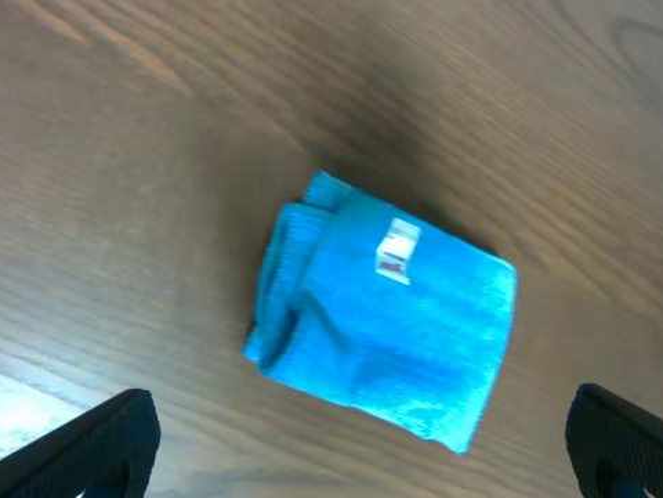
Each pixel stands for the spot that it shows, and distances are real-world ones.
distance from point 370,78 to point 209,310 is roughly 7.4 in
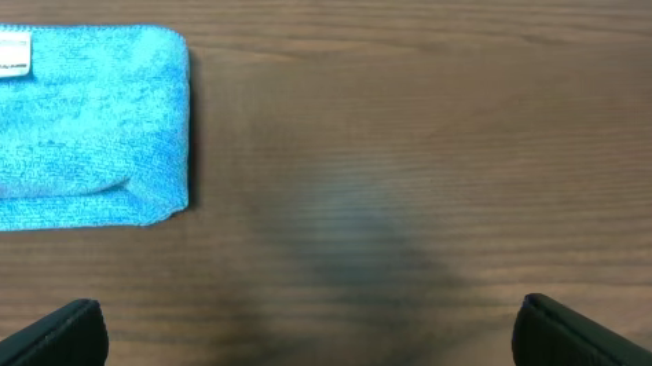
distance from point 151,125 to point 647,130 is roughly 11.4 in
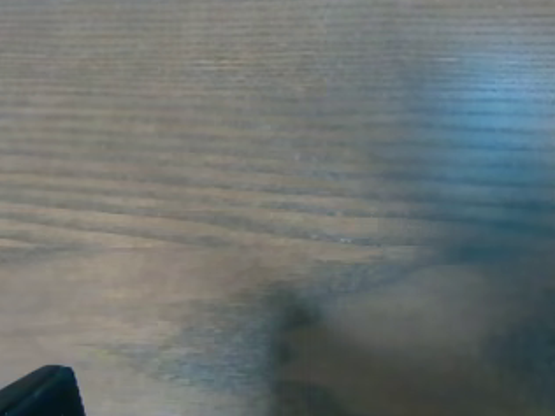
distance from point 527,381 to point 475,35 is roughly 5.2 in
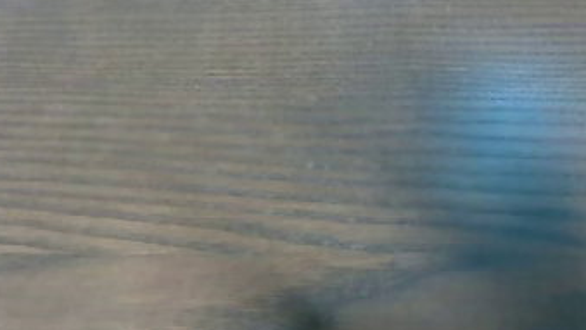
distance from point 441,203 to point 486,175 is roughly 0.8 in
